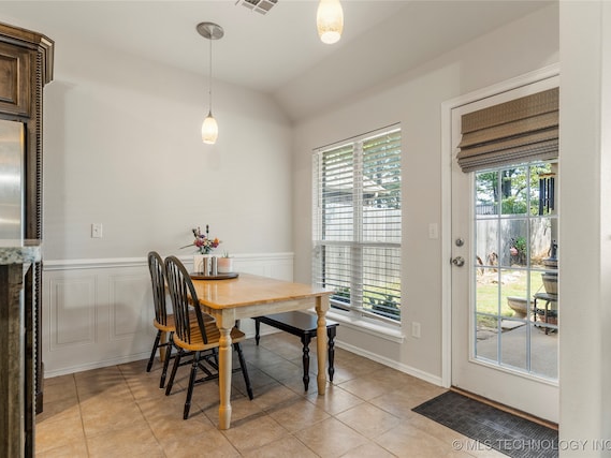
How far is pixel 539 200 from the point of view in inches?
84.1

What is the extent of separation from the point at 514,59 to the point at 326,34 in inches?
55.3

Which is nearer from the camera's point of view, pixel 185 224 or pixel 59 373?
pixel 59 373

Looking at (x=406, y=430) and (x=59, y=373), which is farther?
(x=59, y=373)

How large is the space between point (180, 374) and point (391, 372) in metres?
1.66

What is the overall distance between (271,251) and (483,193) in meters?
2.29

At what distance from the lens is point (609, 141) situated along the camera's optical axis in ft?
4.48

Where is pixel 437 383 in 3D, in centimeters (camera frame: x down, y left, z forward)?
(113, -96, 257)

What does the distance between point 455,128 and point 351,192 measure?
1204 mm

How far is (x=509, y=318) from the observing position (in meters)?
2.29

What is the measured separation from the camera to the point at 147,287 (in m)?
3.14

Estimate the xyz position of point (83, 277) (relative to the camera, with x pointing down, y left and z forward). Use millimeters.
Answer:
(391, 1797, 2851)

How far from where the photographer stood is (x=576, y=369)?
1.36 m

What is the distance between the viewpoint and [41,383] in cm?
227

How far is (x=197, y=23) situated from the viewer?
8.71 ft

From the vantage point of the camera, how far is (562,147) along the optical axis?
4.68ft

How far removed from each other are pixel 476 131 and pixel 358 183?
124cm

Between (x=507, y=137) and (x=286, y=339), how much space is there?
2697 mm

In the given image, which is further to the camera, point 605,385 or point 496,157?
point 496,157

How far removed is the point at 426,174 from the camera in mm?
2679

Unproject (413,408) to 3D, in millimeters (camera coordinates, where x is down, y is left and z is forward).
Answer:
(1143, -691, 2249)

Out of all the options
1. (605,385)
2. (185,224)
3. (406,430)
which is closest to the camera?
(605,385)

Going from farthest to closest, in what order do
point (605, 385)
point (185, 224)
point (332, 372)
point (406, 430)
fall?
point (185, 224) → point (332, 372) → point (406, 430) → point (605, 385)
